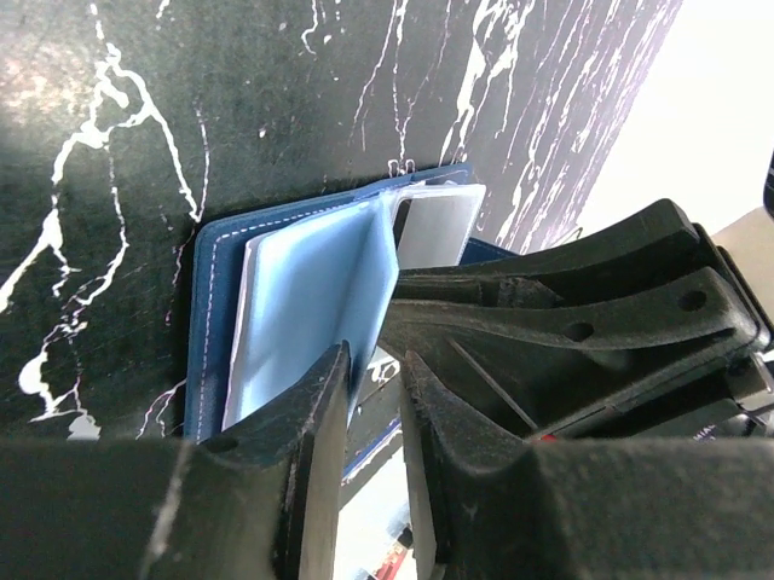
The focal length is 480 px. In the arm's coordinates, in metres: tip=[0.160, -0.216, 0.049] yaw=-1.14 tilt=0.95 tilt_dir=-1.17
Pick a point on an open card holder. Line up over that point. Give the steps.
Open card holder: at (304, 291)
Where the gripper would land: (359, 345)
Offset right in the picture ≈ -0.001 m
Offset up in the picture ≈ 0.013 m
Picture right, in the arm's axes = (cos(yaw), sin(yaw)) = (cos(-1.14), sin(-1.14)) = (0.418, -0.909)
Picture up, in the arm's axes = (-sin(yaw), cos(yaw)) = (0.909, 0.418)
Move = offset right × picture right + offset up × picture up = -0.001 × (0.418, -0.909) + 0.013 × (0.909, 0.418) = (0.011, 0.006) m
Target = tip + move = (0.160, -0.216) + (0.011, 0.006) = (0.171, -0.210) m
Distance to move = √(0.011² + 0.006²) = 0.013 m
Already lined up (within 0.02 m)? 0.013 < 0.02, so yes
